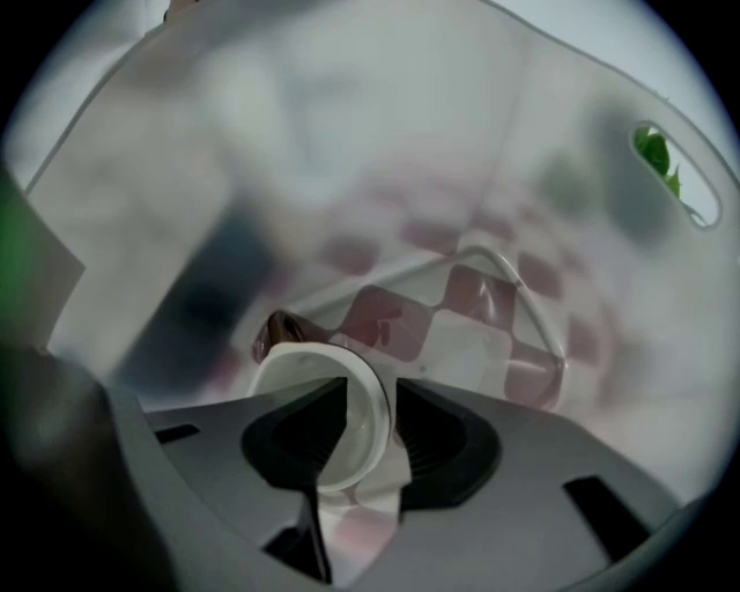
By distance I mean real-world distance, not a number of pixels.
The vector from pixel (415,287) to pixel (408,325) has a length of 1.8 inches.
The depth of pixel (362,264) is 7.9 inches.
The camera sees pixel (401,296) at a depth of 7.5 inches.
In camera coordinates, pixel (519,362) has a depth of 5.5 inches.
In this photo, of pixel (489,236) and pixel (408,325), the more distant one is pixel (489,236).
